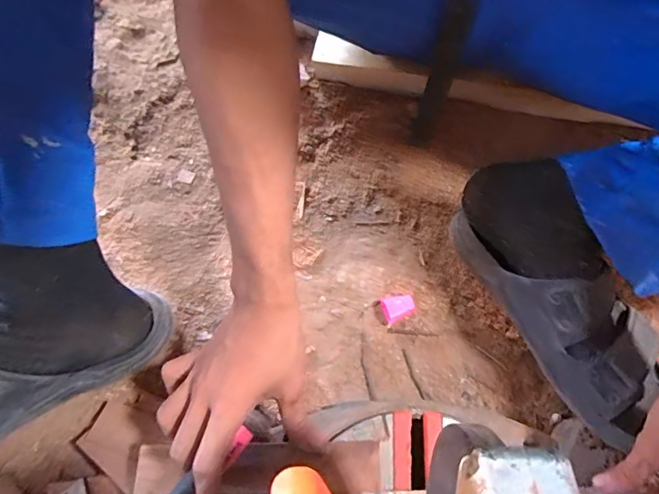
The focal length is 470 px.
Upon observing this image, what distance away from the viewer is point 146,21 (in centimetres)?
65.7

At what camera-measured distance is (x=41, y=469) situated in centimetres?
47.1

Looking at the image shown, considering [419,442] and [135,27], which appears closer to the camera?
[419,442]

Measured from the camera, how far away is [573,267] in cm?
41.9

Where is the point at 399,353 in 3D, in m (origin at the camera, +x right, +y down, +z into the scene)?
(0.074, 0.109, 0.497)

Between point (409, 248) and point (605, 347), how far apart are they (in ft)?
0.71

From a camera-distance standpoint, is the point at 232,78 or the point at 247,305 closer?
the point at 232,78

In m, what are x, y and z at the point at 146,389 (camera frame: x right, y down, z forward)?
(-0.177, 0.137, 0.482)

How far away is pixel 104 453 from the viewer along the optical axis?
0.44 m

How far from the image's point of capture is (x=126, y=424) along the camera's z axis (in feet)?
1.50

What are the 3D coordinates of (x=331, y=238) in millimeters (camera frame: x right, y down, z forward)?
(3, -11, 548)

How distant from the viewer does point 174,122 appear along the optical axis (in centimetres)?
59.6

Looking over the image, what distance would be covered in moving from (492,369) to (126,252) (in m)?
0.41

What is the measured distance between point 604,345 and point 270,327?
288 millimetres

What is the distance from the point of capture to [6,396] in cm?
42.0

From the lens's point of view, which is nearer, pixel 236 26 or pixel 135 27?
pixel 236 26

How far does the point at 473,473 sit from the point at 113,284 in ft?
1.21

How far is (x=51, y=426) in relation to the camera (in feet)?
1.57

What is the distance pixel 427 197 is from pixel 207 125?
11.75 inches

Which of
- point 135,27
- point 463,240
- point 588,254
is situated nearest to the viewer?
point 588,254

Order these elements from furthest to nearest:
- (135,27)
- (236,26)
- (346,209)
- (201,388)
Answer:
(135,27)
(346,209)
(201,388)
(236,26)

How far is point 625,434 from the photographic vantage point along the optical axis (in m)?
0.39

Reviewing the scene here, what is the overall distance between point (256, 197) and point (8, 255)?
207 mm
